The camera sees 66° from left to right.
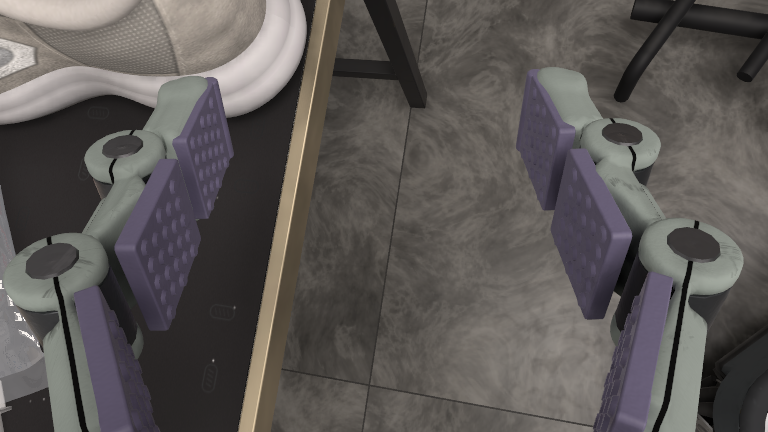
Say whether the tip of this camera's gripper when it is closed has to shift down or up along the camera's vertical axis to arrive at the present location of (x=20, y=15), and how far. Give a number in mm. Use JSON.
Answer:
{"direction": "up", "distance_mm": 69}

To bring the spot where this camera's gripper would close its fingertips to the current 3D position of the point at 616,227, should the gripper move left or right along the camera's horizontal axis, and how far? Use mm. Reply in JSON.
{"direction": "right", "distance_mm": 41}

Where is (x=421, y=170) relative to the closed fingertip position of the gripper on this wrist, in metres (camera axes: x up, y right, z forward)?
(0.066, 0.072, 0.947)

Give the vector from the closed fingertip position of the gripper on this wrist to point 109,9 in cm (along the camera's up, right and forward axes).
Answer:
(6.8, -11.2, 10.5)

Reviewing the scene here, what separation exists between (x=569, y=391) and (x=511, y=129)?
0.46 meters

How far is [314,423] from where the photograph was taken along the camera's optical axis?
3.414ft

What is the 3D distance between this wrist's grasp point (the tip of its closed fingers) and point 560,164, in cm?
4.3

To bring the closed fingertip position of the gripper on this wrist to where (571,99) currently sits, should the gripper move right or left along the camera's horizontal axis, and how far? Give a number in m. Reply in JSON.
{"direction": "right", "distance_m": 0.043}

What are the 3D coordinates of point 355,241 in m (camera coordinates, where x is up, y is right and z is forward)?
(-0.047, -0.053, 1.086)

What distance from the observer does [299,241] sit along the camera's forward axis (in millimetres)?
330

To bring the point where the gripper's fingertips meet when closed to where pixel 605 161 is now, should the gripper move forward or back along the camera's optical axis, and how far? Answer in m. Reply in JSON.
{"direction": "back", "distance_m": 0.028}

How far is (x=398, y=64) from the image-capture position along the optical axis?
3.031 ft

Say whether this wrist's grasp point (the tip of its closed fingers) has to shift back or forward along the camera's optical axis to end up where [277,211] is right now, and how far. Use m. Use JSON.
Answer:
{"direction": "forward", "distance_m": 0.179}

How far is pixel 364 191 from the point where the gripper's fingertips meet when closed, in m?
0.96

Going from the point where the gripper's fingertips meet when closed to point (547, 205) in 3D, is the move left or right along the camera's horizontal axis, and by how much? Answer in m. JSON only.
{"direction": "right", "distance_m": 0.039}

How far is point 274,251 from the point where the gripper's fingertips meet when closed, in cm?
18.7

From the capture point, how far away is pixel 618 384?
0.08m

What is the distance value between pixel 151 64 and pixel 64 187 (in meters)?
0.12

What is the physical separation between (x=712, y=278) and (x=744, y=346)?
3.012 ft

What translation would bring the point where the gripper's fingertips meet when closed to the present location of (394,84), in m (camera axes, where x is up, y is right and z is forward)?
(0.235, 0.023, 0.988)
